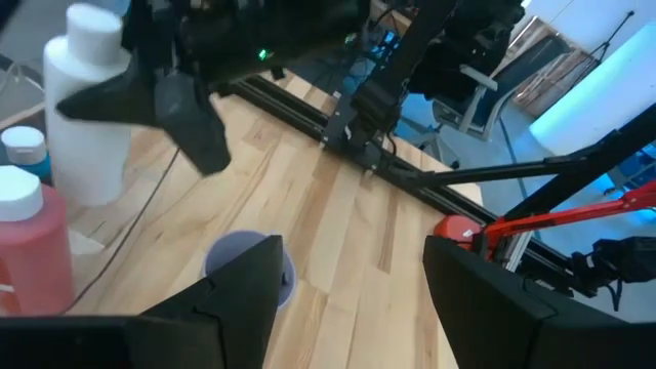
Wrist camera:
**Question:** Numbering the items starting from the image's right edge, which gets number 1, the white bottle at pixel [85, 56] or the purple cup at pixel [238, 241]?
**Answer:** The purple cup

**Question:** To shrink the gap between the purple cup at pixel [238, 241] and the white bottle at pixel [85, 56], which way in the picture should the purple cup at pixel [238, 241] be slid, right or left?
**Answer:** Left

**Question:** Moving straight at a fixed speed, which of the white bottle at pixel [85, 56] or the purple cup at pixel [238, 241] would take the camera more seconds to touch?
**Answer:** The purple cup

**Question:** Which direction should the white bottle at pixel [85, 56] be pushed, toward the camera or away from the camera, so it ends up the same distance from the lens as the purple cup at pixel [238, 241]?
**Answer:** Away from the camera

